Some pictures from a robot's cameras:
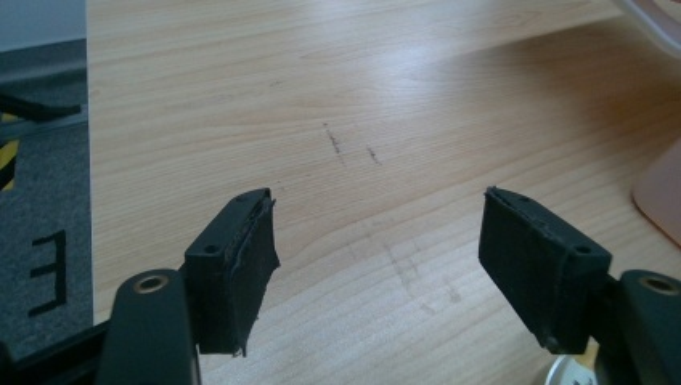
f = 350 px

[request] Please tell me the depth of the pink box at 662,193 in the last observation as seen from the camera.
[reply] ~19.7 cm
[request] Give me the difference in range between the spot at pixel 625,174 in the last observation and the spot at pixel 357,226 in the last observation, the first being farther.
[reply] ~3.3 cm
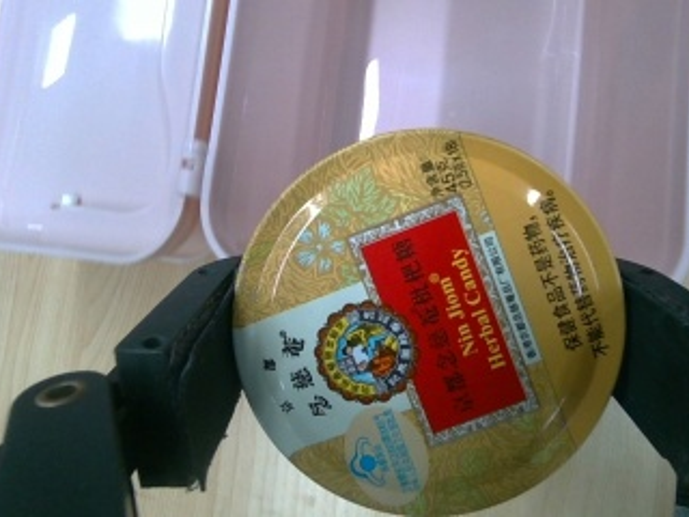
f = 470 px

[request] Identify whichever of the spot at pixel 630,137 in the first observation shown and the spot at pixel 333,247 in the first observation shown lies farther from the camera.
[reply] The spot at pixel 630,137 in the first observation shown
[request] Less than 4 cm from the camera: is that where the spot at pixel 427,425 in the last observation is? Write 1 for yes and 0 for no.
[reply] 0
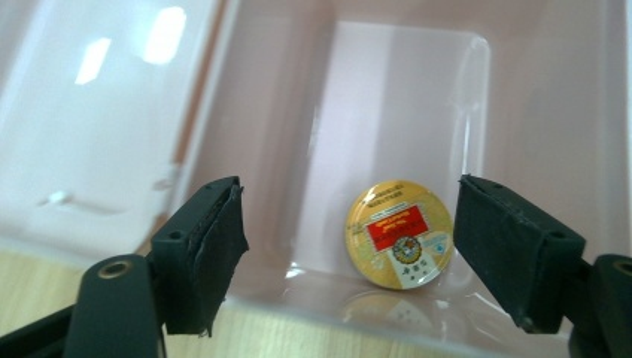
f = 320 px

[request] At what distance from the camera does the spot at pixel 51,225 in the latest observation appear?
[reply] ~15.2 cm
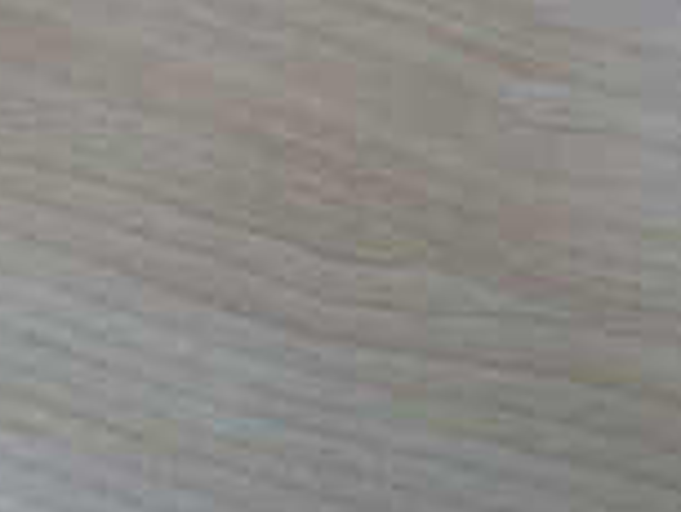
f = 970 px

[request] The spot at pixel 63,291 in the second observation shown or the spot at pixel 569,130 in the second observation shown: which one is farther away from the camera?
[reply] The spot at pixel 63,291 in the second observation shown
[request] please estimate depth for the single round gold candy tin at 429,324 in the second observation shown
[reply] ~8.0 cm
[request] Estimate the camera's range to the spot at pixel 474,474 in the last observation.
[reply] ~16.6 cm
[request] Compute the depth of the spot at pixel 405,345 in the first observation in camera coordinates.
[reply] ~16.3 cm
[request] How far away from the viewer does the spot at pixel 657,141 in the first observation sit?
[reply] ~25.2 cm
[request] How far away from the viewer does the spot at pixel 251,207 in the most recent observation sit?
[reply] ~19.3 cm
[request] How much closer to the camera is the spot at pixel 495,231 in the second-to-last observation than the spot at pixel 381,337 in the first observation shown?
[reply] 8.1 cm
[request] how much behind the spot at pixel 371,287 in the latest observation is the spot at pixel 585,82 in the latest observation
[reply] ~4.2 cm
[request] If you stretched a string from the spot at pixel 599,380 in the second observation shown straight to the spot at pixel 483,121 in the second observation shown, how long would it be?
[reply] ~23.0 cm
